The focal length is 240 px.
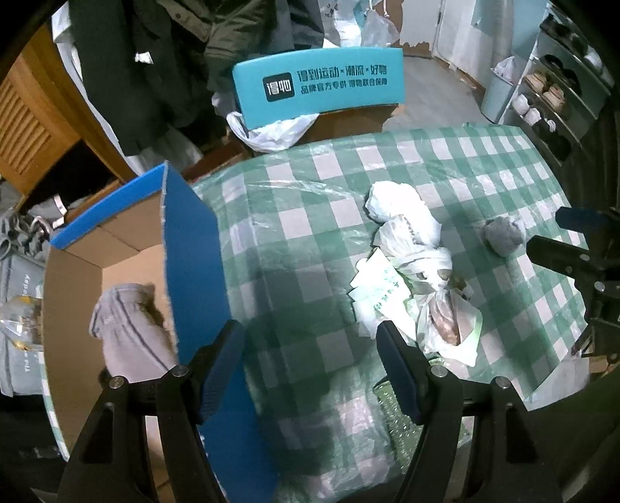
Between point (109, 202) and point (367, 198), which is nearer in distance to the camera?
point (109, 202)

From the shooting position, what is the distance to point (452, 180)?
0.277 metres

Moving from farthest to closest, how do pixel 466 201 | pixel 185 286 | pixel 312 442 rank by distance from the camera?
pixel 466 201, pixel 312 442, pixel 185 286

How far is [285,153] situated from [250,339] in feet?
0.736

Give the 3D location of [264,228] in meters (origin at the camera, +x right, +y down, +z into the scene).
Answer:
(-0.048, -0.034, 0.250)

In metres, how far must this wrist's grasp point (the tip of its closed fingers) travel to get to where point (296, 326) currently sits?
0.091

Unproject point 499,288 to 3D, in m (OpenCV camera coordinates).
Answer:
(0.242, 0.035, 0.228)

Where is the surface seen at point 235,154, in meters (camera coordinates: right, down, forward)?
(-0.204, -0.296, 0.598)

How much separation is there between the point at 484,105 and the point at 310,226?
4.500 feet

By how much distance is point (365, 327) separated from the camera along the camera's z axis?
0.219m

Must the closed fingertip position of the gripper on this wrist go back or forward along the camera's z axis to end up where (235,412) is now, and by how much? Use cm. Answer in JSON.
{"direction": "forward", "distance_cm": 2.1}

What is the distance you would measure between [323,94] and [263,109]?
116mm

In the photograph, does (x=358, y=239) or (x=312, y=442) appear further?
(x=358, y=239)

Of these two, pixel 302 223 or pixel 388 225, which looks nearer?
pixel 388 225

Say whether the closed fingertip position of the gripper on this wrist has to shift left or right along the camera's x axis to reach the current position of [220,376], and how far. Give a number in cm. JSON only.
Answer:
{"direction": "left", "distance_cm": 3.2}

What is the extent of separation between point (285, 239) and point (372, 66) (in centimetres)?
39.6

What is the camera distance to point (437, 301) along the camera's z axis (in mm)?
195

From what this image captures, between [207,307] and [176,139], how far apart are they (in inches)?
26.11

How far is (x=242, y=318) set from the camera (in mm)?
223

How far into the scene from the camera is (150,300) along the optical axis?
236 millimetres

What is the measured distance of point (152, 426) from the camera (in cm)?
18.8

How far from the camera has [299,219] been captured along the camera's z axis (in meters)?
0.258

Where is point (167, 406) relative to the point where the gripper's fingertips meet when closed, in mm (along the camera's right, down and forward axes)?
(-41, 8, -80)

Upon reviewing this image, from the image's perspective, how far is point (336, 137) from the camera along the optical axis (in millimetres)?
485

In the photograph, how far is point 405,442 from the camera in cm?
15.3

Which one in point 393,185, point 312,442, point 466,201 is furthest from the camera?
point 466,201

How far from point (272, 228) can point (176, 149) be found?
1.920 ft
